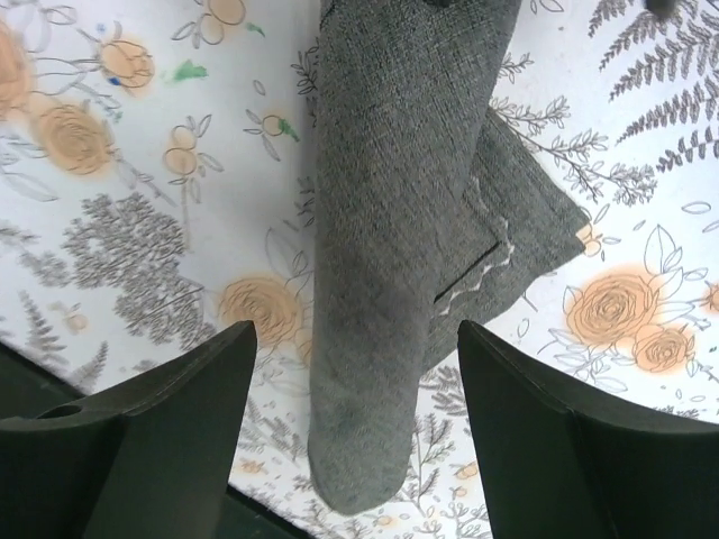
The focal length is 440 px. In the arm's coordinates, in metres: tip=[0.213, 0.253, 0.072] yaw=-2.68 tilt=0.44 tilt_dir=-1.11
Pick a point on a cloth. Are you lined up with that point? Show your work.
Cloth: at (425, 233)
Spot straight below the gripper: (356, 297)
Gap right in the picture: about 0.025 m
Gap up in the picture: about 0.026 m
Picture right, in the arm's axes = (cos(yaw), sin(yaw)) = (cos(-2.68), sin(-2.68)) = (-0.895, -0.445)
Picture up, in the arm's axes = (-sin(yaw), cos(yaw)) = (0.445, -0.895)
Move = gap right * picture right + gap up * picture up = 0.025 * (-0.895, -0.445) + 0.026 * (0.445, -0.895) = (-0.011, -0.034) m
Target = tip + move = (0.213, 0.253) + (-0.011, -0.034) = (0.202, 0.219) m
Distance to move = sqrt((-0.011)^2 + (-0.034)^2) = 0.036 m
Lined up (within 0.02 m)? 0.036 >= 0.02, so no
